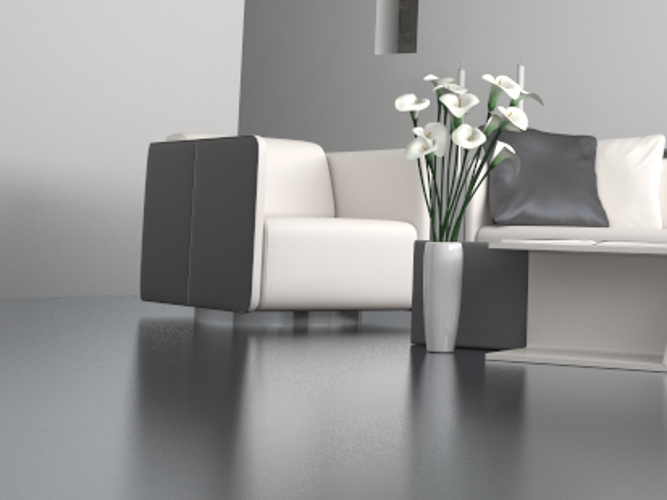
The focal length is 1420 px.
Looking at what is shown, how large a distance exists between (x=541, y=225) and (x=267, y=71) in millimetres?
3994

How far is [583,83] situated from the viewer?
27.2 feet

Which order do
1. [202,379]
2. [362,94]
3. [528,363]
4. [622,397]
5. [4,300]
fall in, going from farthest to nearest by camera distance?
[362,94] > [4,300] > [528,363] > [202,379] > [622,397]

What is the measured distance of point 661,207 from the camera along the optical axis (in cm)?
610

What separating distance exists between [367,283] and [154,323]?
2.48 feet

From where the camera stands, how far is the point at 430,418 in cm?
262

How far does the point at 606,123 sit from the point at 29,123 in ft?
11.1

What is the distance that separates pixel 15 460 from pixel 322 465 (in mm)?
423

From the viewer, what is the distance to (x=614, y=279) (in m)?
4.00

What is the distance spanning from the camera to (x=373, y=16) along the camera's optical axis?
29.9 feet

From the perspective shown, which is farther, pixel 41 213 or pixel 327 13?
pixel 327 13

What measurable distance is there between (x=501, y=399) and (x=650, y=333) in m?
1.13

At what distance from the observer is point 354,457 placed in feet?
7.08

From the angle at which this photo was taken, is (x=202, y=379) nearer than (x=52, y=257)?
Yes

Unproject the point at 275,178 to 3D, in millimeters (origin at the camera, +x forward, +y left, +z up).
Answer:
(5672, 227, 286)

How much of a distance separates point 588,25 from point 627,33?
26 cm

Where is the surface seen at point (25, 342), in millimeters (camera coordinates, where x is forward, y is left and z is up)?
(4136, 849, -247)

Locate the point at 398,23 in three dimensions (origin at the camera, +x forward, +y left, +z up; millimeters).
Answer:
(9325, -421, 1495)

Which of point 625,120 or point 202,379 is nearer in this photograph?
point 202,379

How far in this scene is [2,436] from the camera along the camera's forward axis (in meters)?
2.32

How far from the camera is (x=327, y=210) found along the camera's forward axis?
5.77 meters

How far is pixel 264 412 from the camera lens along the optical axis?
2675mm

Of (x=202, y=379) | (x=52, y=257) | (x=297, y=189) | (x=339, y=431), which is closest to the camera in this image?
(x=339, y=431)
